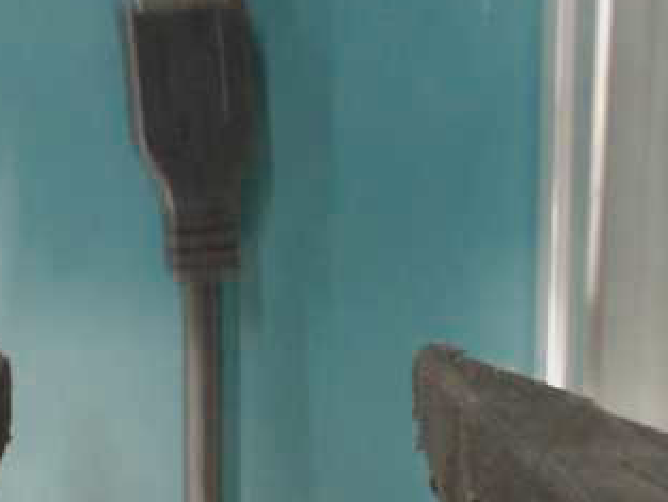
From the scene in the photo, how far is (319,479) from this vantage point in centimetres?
19.7

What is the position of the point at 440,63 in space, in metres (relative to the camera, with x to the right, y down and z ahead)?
(0.014, -0.024, 0.184)

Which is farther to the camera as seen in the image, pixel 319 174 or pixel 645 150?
pixel 319 174

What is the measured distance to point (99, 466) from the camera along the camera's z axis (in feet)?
0.64

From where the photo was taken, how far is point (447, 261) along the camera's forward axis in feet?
0.62

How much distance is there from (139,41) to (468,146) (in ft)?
0.15

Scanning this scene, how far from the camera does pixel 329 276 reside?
0.19 meters

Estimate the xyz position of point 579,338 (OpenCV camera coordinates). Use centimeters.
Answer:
(2.9, 1.0, 16.6)

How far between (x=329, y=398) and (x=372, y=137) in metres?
0.04

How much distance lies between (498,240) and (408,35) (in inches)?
1.18

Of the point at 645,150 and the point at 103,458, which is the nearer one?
the point at 645,150

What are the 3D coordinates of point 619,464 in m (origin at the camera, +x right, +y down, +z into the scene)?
(0.021, 0.016, 0.105)

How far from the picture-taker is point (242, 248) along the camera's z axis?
18.8 cm

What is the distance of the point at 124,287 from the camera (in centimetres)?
18.8

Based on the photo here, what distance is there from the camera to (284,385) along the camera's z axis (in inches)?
7.60

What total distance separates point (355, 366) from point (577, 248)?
0.04m

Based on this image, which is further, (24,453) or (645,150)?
(24,453)

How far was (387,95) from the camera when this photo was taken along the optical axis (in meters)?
0.18

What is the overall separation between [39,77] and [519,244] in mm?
68

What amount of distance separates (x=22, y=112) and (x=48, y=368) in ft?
0.12

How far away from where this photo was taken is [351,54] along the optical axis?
0.18m
